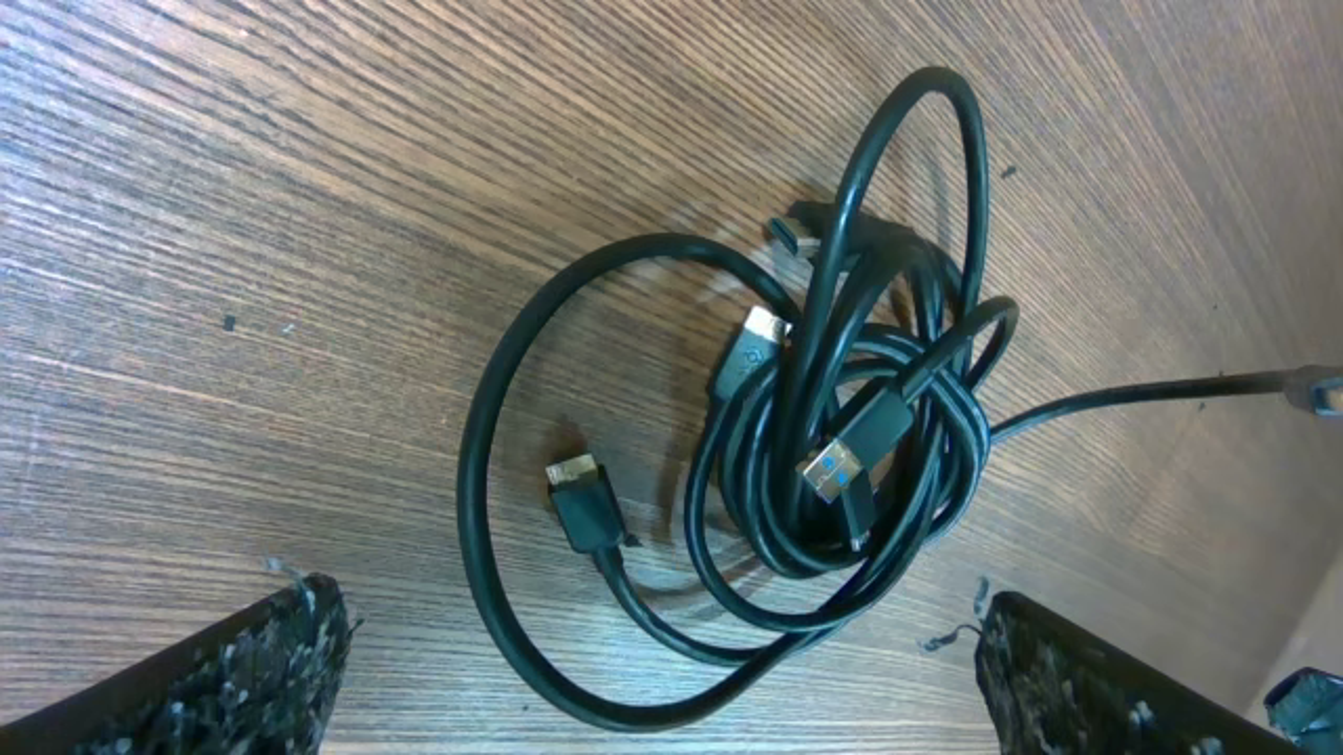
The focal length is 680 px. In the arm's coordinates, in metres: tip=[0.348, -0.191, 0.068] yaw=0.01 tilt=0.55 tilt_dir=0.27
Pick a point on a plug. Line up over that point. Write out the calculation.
Plug: pixel (584, 502)
Where the gripper would land: (492, 426)
Error right in the picture ≈ 0.019 m
Error up in the picture ≈ -0.019 m
Picture right, in the arm's axes = (cos(yaw), sin(yaw)) = (cos(0.01), sin(0.01)) = (1.000, 0.010)
Picture up, in the arm's axes = (-sin(yaw), cos(yaw)) = (-0.010, 1.000)
Move = error right × picture right + error up × picture up = 0.019 × (1.000, 0.010) + (-0.019) × (-0.010, 1.000) = (0.019, -0.019) m
New position = tip + move = (0.348, -0.191) + (0.019, -0.019) = (0.367, -0.210) m
Distance to move = √(0.019² + (-0.019)²) = 0.027 m
Lined up before the move (within 0.02 m)? 0.027 ≥ 0.02, so no
